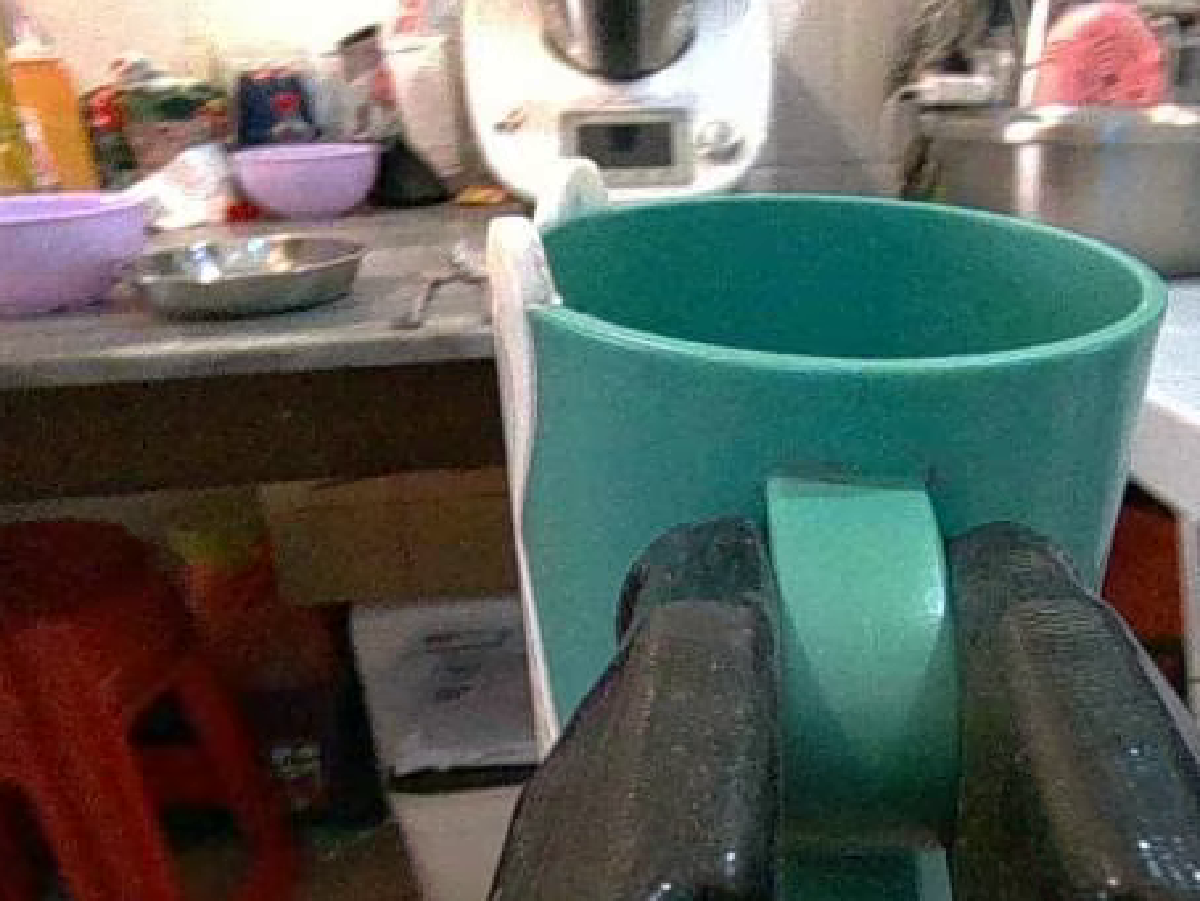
Question: If someone said the teal mug located at <860, 376> is nearer the camera than the red plastic stool located at <38, 635>, would they be right or wrong?
Answer: right

Question: Would nudging the camera rightward bring the bowl located at <297, 180> closer to the middle of the view?
Answer: no

Question: If the image were flipped only top to bottom, which side of the teal mug located at <860, 376> would the red plastic stool located at <38, 635> be on, right or left?
Answer: left

Question: Which side should I shove the bowl located at <297, 180> from, left or right, so it slides out of the frame across the more distant side edge?
Answer: left

